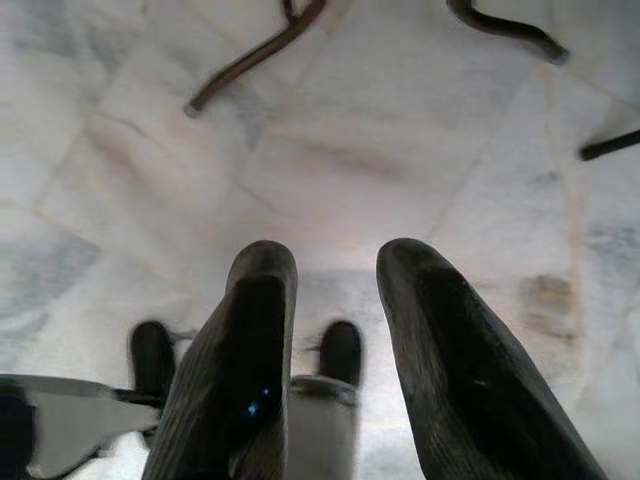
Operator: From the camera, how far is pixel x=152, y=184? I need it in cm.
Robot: 68.3 cm
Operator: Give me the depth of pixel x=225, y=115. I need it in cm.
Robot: 68.3 cm
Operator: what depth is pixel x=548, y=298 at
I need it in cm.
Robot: 63.8 cm
